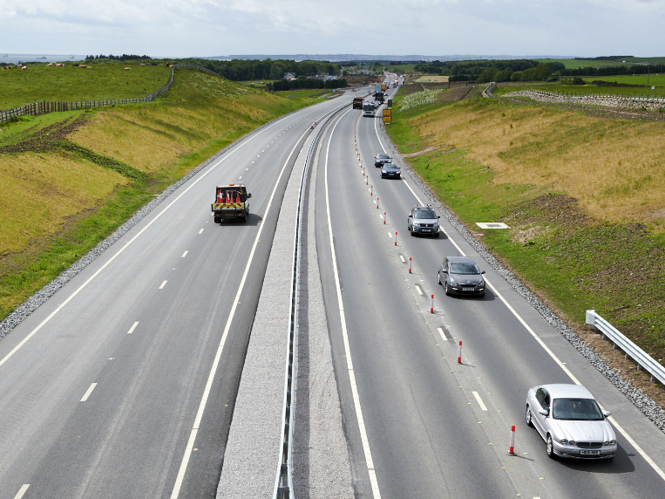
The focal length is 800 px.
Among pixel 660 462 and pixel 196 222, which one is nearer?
pixel 660 462

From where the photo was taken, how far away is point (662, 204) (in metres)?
44.4

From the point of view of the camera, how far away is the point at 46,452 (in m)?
19.7

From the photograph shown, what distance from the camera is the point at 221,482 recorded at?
18.1m

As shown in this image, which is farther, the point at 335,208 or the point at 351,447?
the point at 335,208

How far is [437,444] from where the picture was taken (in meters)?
20.5

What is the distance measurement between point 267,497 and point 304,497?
83 cm

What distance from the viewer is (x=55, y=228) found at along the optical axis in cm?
4480

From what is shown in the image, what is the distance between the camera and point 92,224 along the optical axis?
47.4 metres

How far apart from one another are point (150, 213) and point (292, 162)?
2940 centimetres

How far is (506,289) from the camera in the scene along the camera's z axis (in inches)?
1432

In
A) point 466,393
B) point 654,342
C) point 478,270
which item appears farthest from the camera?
point 478,270

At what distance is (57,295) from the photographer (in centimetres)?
3398

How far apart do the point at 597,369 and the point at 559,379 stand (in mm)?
1982

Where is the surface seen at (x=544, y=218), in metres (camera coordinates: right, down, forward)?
(12.88, -1.83, 48.76)

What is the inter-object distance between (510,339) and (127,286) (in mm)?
16538

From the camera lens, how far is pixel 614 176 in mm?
53238

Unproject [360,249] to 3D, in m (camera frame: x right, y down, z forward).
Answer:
(1.56, 0.03, 44.50)

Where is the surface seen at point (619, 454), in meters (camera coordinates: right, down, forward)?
(7.43, 5.29, 20.18)

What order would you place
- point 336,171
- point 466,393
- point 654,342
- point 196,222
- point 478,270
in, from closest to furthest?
point 466,393
point 654,342
point 478,270
point 196,222
point 336,171

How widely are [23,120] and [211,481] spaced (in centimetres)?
6797

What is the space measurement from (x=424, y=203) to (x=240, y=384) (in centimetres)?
3730

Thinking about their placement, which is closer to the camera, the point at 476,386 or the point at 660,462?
the point at 660,462
